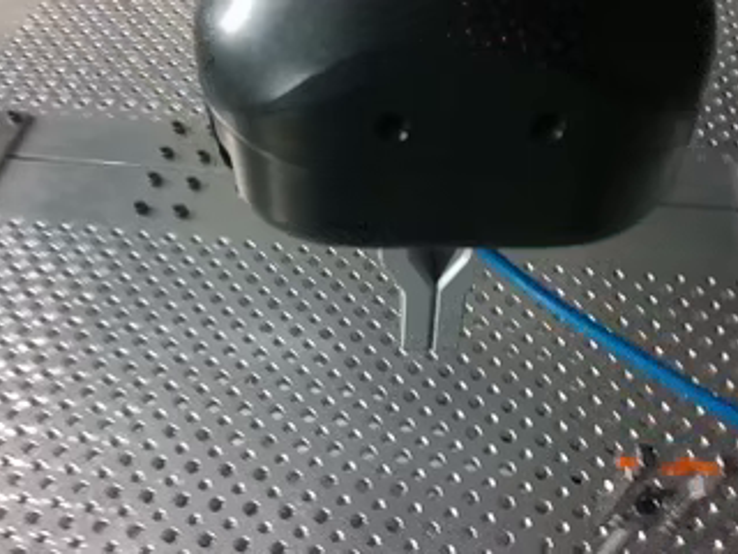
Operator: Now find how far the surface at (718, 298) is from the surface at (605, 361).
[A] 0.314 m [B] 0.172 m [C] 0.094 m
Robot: C
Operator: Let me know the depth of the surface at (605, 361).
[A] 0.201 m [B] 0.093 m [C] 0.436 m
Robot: C
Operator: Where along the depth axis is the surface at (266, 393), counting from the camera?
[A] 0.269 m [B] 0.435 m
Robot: B
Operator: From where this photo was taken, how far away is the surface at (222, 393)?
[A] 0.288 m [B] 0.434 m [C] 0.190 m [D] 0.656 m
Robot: B
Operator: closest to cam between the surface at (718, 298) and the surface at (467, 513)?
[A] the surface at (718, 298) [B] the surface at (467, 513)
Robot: B
